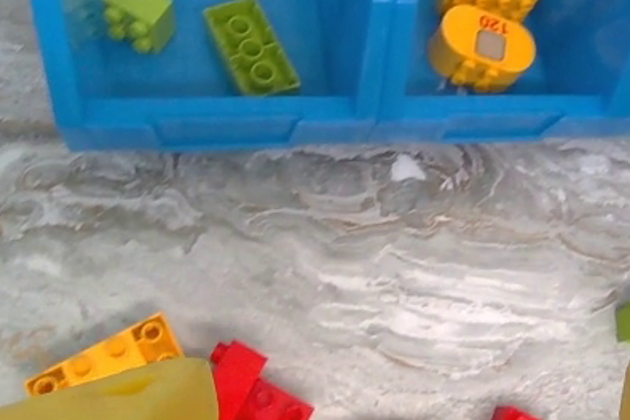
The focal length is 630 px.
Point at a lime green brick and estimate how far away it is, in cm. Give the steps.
Position in the image: (251, 51)
Edge pixels: (223, 64), (275, 36)
Size in pixels = √((275 − 223)² + (64 − 36)²) = 59 px
Real size ≈ 3.4 cm
Distance from the camera = focal length × real size / size in pixels = 630 × 3.4 / 59 = 36.3 cm
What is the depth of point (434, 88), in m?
0.405
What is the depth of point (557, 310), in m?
0.376
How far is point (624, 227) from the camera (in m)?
0.410
